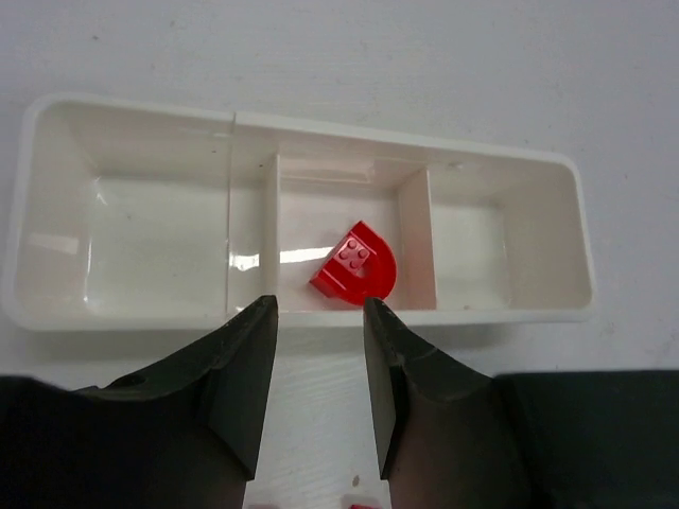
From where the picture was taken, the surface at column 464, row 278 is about 0.28 meters away.
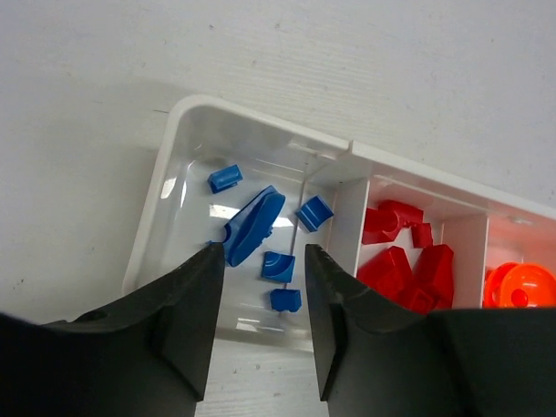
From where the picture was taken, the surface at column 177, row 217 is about 0.20 meters away.
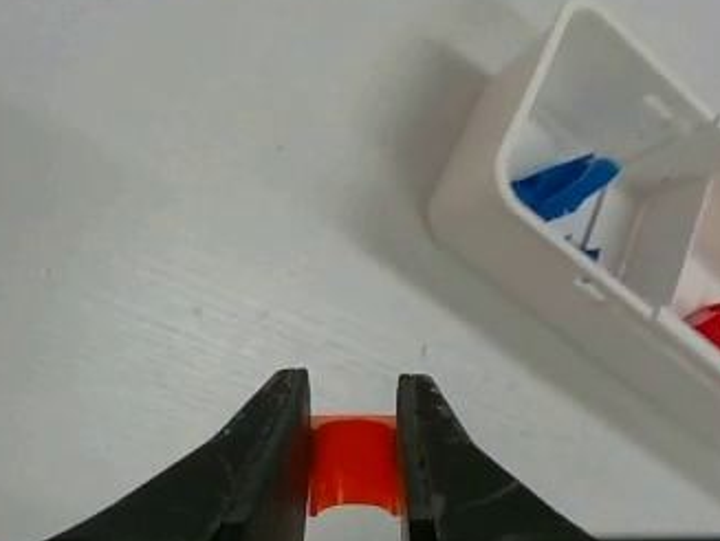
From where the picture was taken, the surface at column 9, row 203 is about 0.27 meters away.
